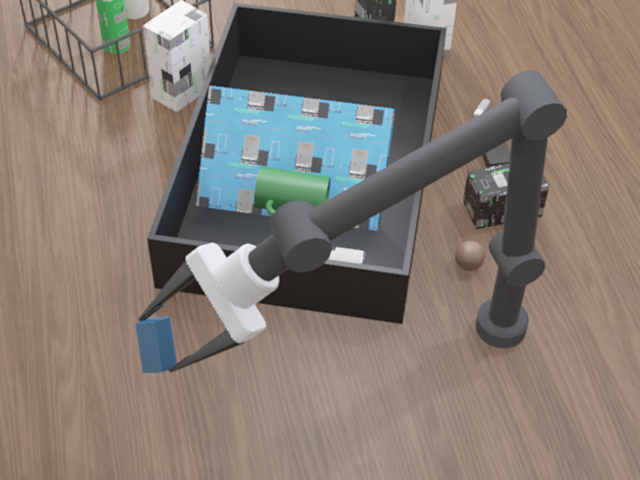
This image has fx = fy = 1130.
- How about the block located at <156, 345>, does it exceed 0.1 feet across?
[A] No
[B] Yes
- [B]
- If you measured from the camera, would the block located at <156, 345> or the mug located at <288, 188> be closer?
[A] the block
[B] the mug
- [A]
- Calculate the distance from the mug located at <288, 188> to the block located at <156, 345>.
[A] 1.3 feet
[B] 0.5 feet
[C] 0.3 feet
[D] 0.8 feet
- [A]
